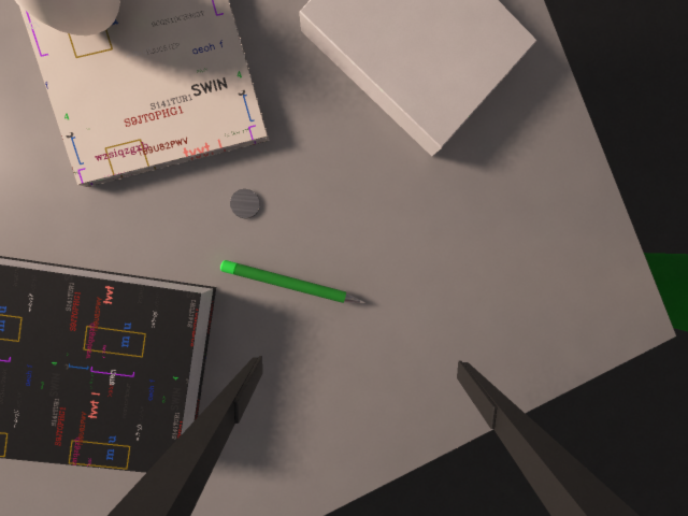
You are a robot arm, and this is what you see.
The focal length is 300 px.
the pen near (288, 282) distance from viewpoint: 0.222 m
the coin near (244, 203) camera distance: 0.224 m
measured depth of the spot at (332, 135): 0.228 m
real distance the spot at (380, 310) to the pen near (288, 282): 0.073 m
